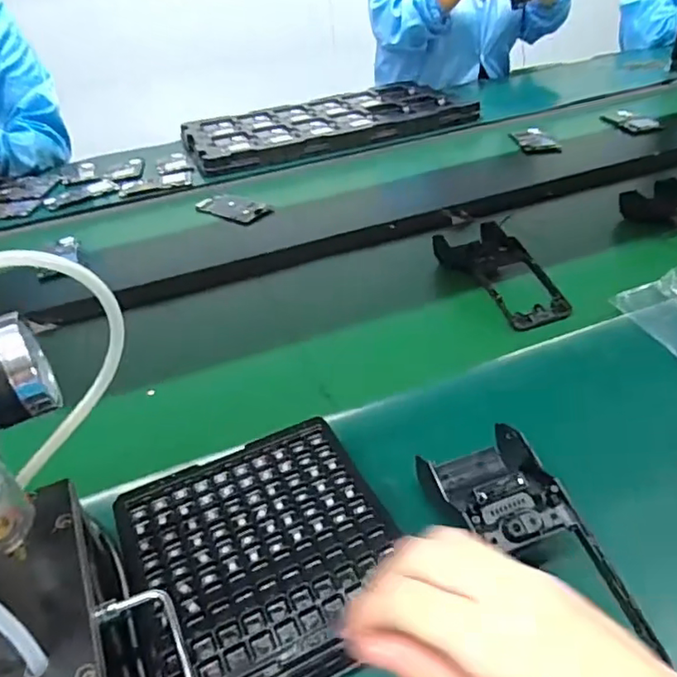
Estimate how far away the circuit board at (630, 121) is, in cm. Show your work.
Opposite edges: (602, 115), (658, 130)
Real span ≈ 11.1 cm
Apparent span = √((658 − 602)² + (130 − 115)²) = 58 px
Focal length ≈ 580 px
Depth = focal length × real span / apparent span = 580 × 11.1 / 58 = 111.0 cm
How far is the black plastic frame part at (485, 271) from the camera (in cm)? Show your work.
Opposite edges: (440, 235), (543, 326)
Real span ≈ 15.8 cm
Apparent span = √((543 − 440)² + (326 − 235)²) = 137 px
Depth = focal length × real span / apparent span = 580 × 15.8 / 137 = 66.9 cm
